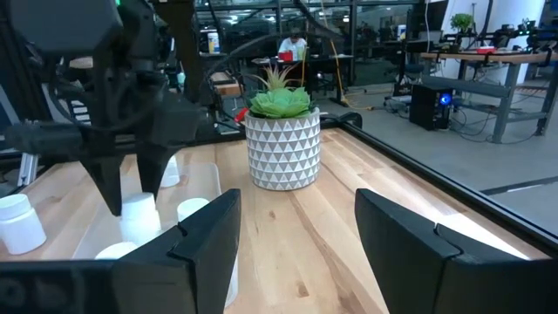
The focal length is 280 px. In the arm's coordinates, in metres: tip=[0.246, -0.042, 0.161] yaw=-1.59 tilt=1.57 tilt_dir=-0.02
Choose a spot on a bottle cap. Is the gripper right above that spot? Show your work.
Bottle cap: at (14, 203)
Where the gripper would land: below the image
Error right in the image ~ -0.352 m
Error up in the image ~ 0.217 m
Image right, in the arm's axes = (cos(yaw), sin(yaw)) = (cos(-1.59), sin(-1.59)) = (-0.019, -1.000)
Image up, in the arm's axes = (-sin(yaw), cos(yaw)) = (1.000, -0.019)
Move = error right * image right + error up * image up = -0.352 * (-0.019, -1.000) + 0.217 * (1.000, -0.019) = (0.224, 0.348) m
Goal = tip + move = (0.246, -0.042) + (0.224, 0.348) = (0.470, 0.306) m
Distance to move = sqrt(0.224**2 + 0.348**2) = 0.414 m
Lined up (within 0.02 m)? 0.414 >= 0.02, so no
